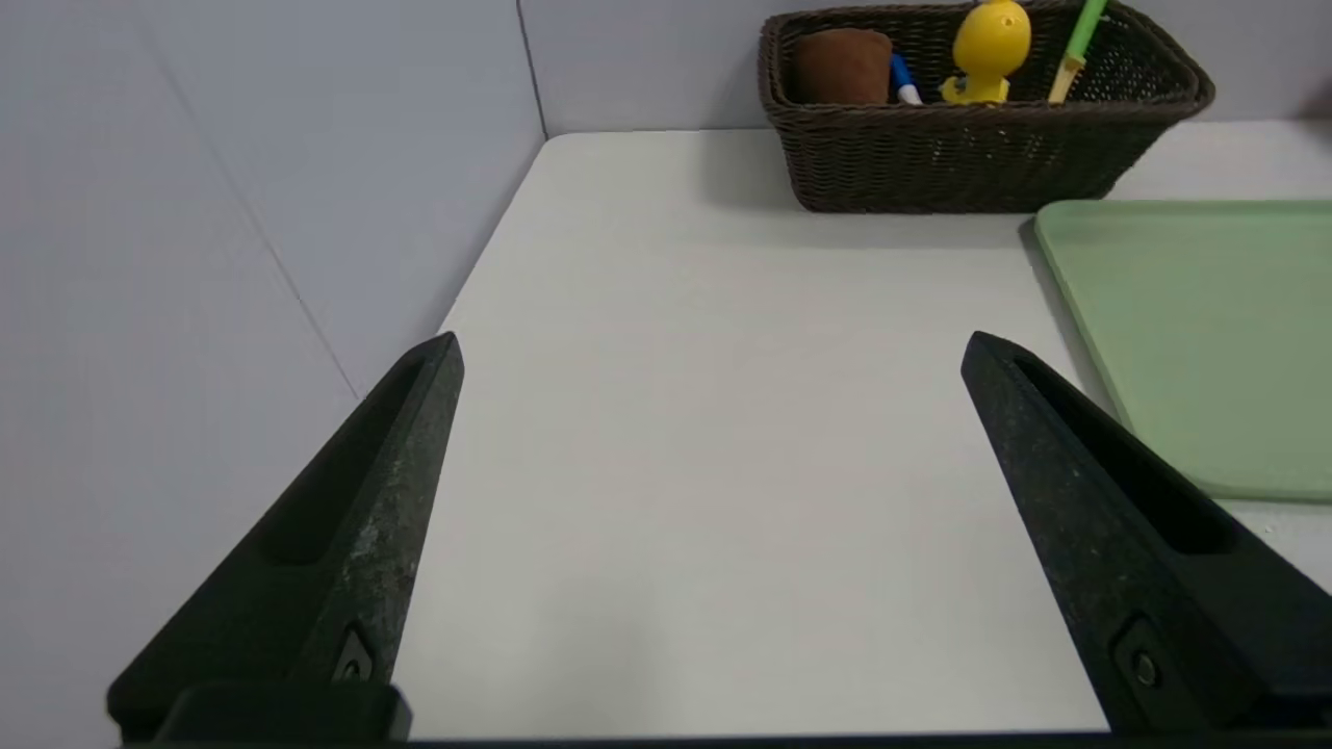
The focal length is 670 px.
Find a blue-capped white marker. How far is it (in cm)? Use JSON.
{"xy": [899, 63], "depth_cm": 55.4}
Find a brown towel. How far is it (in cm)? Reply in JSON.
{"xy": [844, 55], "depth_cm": 52.2}
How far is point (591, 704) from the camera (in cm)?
28.9
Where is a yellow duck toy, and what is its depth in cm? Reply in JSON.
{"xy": [992, 45], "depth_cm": 48.6}
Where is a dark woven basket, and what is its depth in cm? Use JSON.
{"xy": [941, 157], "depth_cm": 47.5}
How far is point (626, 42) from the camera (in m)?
0.629
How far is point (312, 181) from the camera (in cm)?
35.8
